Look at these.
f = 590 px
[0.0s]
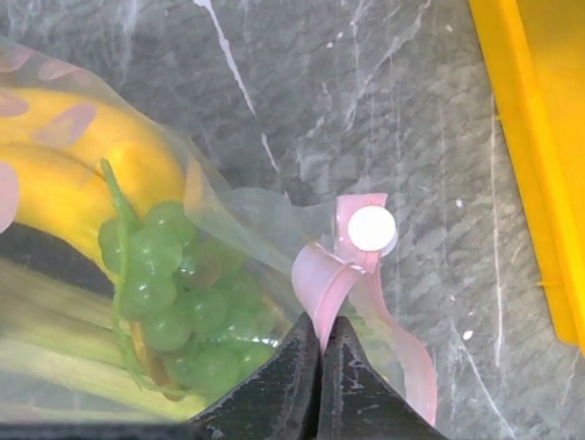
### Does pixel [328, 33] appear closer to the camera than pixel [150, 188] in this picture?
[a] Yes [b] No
[b]

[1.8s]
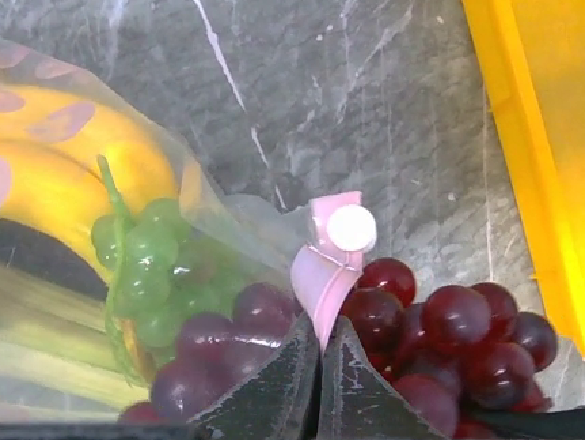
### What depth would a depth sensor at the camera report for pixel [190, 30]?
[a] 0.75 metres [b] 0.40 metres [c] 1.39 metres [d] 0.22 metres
[b]

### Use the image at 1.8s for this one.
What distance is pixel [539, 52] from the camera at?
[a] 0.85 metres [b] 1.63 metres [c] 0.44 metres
[c]

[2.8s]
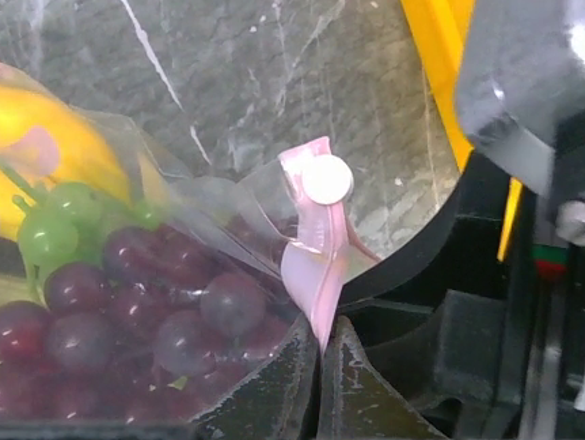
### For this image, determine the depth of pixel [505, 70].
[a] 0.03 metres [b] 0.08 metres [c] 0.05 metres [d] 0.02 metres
[b]

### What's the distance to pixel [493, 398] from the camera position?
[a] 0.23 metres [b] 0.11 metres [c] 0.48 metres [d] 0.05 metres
[b]

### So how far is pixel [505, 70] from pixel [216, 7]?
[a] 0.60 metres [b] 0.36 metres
[b]

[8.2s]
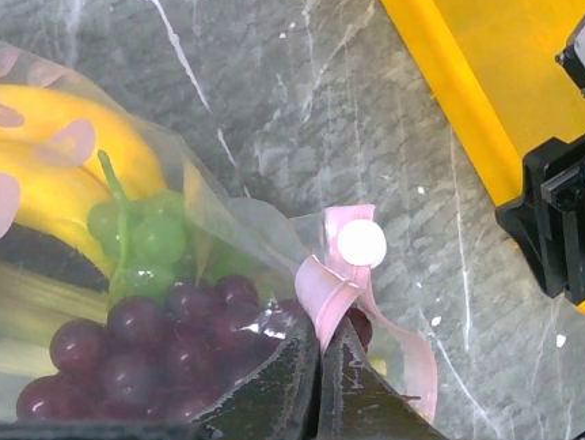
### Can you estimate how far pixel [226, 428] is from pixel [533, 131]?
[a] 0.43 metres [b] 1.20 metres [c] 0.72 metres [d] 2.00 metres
[a]

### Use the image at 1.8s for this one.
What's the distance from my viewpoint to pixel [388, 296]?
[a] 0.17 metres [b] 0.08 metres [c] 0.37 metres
[a]

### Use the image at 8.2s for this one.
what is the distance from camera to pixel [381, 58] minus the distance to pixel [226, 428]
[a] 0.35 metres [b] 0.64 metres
[a]

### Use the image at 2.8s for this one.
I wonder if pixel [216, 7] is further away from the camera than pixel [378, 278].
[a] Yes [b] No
[a]

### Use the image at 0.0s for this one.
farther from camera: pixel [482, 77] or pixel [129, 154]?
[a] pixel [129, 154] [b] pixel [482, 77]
[b]

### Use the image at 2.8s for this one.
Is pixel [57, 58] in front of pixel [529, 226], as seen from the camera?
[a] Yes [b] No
[b]

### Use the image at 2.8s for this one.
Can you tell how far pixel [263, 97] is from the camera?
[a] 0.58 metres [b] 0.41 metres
[b]

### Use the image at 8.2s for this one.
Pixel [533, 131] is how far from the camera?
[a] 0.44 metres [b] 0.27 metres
[a]

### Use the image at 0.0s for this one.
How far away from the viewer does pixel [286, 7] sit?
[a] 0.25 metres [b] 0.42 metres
[b]

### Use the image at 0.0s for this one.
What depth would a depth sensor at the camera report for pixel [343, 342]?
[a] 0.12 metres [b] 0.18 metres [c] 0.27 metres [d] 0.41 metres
[a]

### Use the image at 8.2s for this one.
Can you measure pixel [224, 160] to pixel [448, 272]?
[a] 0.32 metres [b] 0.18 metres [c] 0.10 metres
[b]

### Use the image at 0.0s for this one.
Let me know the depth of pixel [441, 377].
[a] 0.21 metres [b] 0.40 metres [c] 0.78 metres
[b]

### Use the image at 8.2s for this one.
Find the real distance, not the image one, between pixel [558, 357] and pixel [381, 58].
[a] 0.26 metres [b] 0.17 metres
[a]

